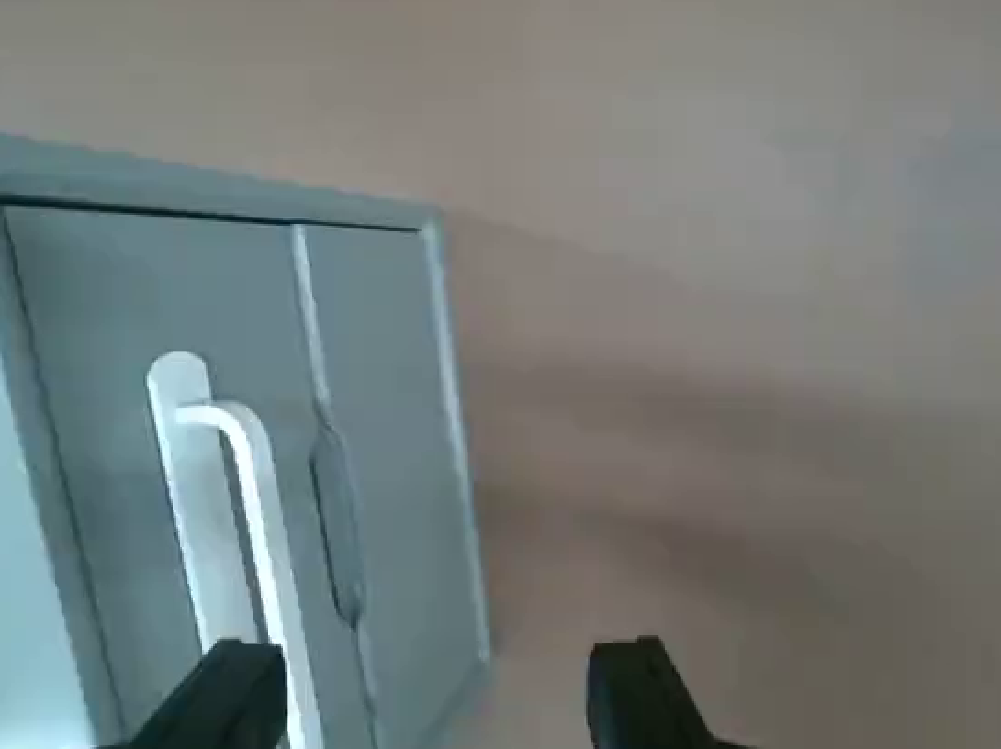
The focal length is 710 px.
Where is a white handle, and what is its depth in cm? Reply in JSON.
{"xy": [184, 412], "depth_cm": 26.8}
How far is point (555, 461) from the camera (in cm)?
49.7
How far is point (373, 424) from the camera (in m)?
0.408
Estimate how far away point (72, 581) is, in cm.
22.7
